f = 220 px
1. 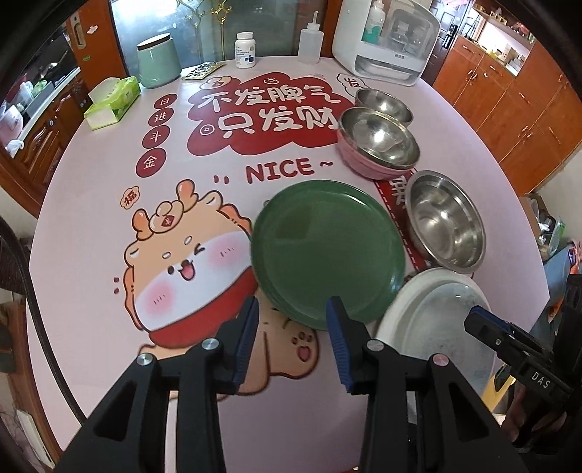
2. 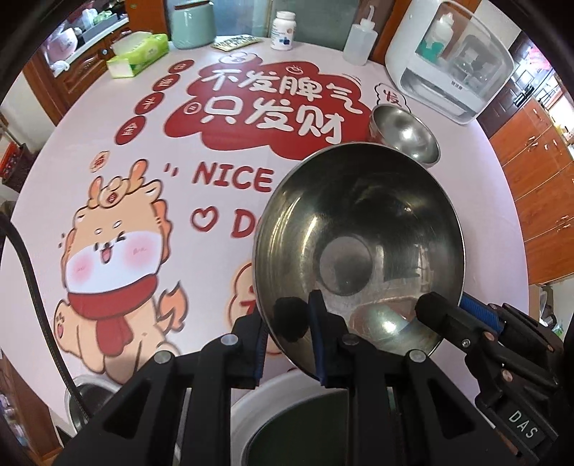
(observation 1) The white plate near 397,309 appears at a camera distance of 0.214 metres.
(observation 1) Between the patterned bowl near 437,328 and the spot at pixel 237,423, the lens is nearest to the spot at pixel 237,423.
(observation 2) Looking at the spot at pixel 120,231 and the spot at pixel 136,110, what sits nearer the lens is the spot at pixel 120,231.
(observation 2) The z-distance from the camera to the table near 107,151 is 0.230 metres.
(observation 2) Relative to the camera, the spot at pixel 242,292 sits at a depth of 0.203 metres.
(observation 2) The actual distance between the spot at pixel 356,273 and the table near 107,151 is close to 0.367 metres.
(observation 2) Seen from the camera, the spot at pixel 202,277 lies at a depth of 0.202 metres.
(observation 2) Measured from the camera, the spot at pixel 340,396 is 0.149 metres away.
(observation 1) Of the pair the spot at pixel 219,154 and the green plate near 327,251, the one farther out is the spot at pixel 219,154.
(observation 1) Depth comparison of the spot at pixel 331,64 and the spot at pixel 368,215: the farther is the spot at pixel 331,64.
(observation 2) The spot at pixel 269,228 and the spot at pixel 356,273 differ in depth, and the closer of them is the spot at pixel 269,228.
